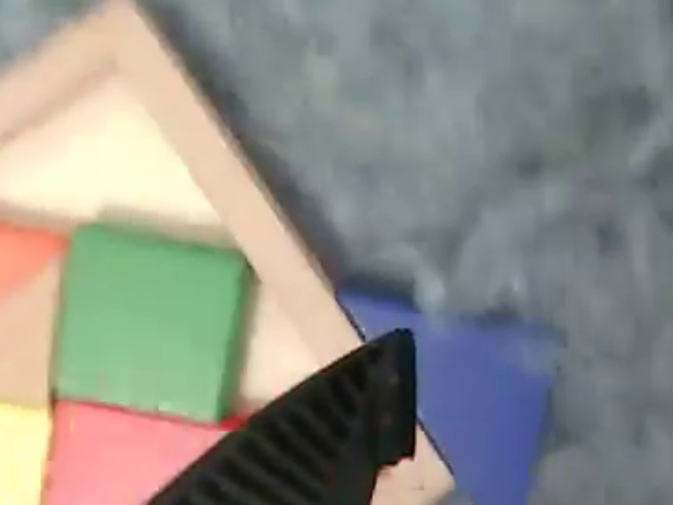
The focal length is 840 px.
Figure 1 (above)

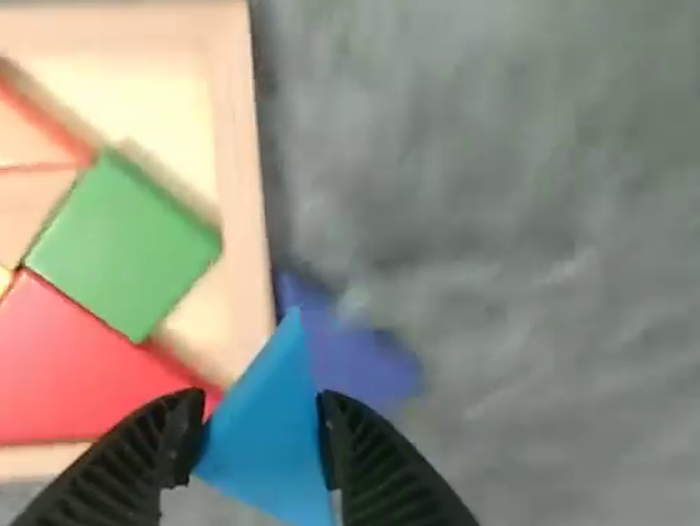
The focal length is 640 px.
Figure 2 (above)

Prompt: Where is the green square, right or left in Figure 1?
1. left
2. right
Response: 1

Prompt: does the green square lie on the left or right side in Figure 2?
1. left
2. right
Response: 1

